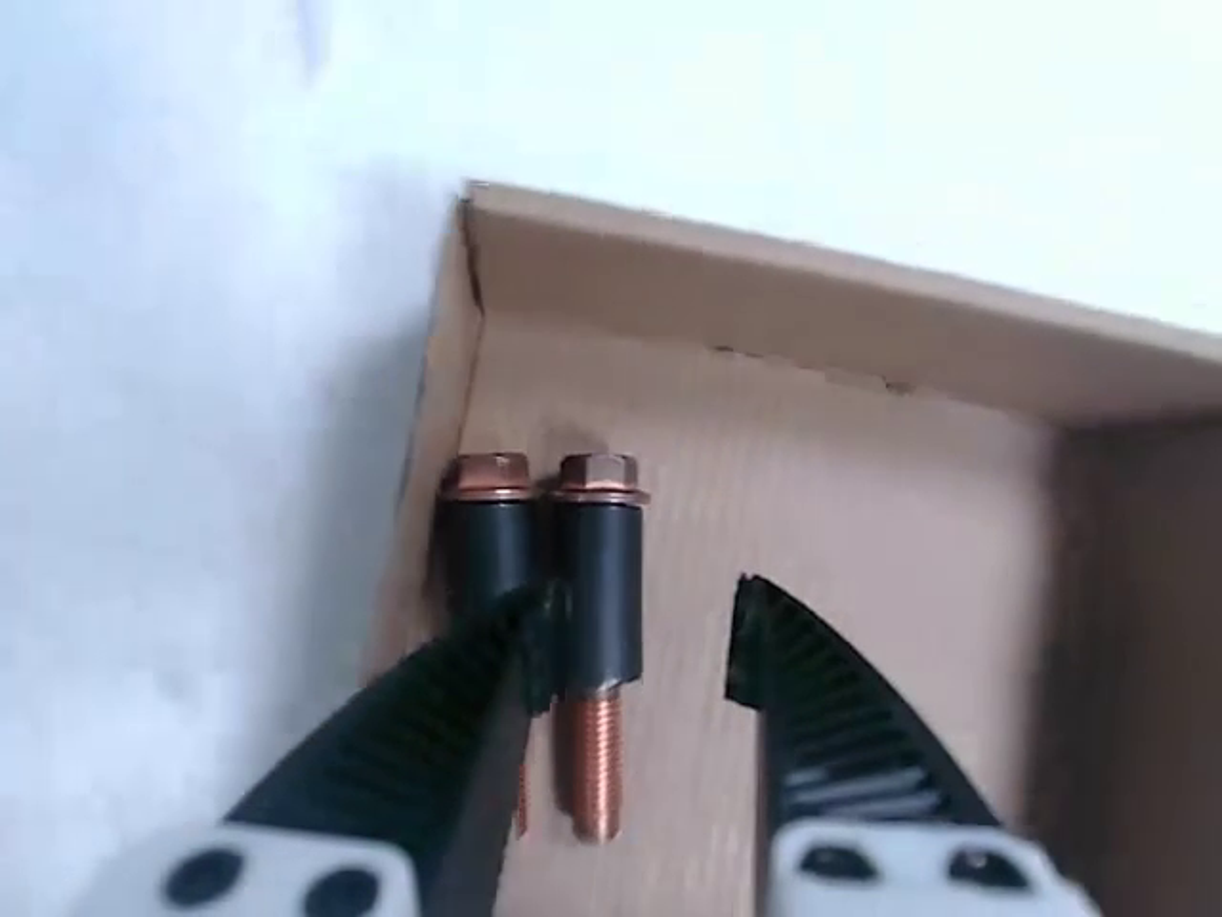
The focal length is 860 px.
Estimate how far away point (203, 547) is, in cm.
16.3
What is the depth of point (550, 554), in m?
0.17
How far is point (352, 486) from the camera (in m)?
0.17
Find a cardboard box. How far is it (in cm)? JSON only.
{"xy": [974, 469], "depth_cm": 18.3}
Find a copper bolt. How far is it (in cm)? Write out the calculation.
Position in the image: (596, 715)
Endpoints: (596, 696), (598, 841)
Size in pixels = √((598 − 596)² + (841 − 696)²) = 145 px
True size ≈ 2.8 cm
Distance from the camera = focal length × true size ÷ size in pixels = 860 × 2.8 ÷ 145 = 16.6 cm
